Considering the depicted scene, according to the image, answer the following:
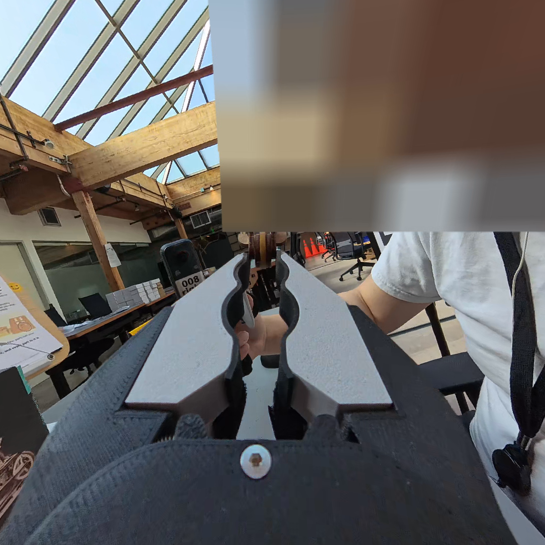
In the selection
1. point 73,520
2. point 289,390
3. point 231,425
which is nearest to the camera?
point 73,520

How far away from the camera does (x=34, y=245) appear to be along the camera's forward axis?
4849 millimetres

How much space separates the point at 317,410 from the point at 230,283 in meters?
0.058

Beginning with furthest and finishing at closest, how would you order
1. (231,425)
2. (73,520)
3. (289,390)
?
(231,425), (289,390), (73,520)

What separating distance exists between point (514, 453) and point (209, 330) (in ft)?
1.080

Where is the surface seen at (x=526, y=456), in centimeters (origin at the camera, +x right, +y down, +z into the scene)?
(23.3, 17.0, 24.4)

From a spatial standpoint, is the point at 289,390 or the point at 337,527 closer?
the point at 337,527

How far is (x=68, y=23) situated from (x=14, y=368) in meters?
5.560

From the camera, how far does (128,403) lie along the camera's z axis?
0.062 metres

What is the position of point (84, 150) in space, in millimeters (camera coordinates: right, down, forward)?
(-3205, -2051, 4396)

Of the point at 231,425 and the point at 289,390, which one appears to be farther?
the point at 231,425

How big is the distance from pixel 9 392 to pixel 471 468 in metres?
0.435

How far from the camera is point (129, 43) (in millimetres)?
4383

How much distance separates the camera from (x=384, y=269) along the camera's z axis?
1.381 feet

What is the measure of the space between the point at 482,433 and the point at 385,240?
2.269 ft

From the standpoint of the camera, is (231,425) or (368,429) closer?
(368,429)

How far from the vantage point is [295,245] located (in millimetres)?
3731

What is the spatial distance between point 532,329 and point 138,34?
6.340 metres

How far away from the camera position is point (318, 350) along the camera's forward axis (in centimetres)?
7.8

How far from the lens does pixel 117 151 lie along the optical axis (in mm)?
4407

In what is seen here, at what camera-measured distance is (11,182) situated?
4.407 meters

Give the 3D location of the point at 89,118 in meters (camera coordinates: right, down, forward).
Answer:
(-2.975, -2.488, 4.222)

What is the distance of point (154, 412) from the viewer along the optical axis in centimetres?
6.1
